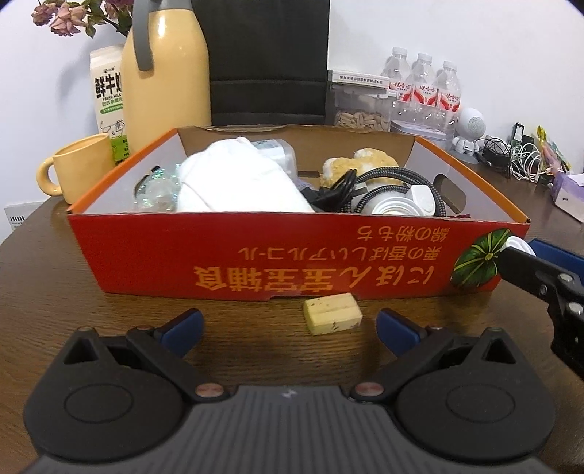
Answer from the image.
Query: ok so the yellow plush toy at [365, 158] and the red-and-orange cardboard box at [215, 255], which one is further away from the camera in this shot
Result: Checking the yellow plush toy at [365, 158] against the red-and-orange cardboard box at [215, 255], the farther from the camera turns out to be the yellow plush toy.
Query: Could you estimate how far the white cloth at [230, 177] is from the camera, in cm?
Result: The camera sees the white cloth at [230, 177] at a depth of 17.5 cm.
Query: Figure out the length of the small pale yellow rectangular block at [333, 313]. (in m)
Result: The actual length of the small pale yellow rectangular block at [333, 313] is close to 0.034 m.
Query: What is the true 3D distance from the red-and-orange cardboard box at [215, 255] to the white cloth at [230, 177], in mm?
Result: The distance separating the red-and-orange cardboard box at [215, 255] and the white cloth at [230, 177] is roughly 57 mm.
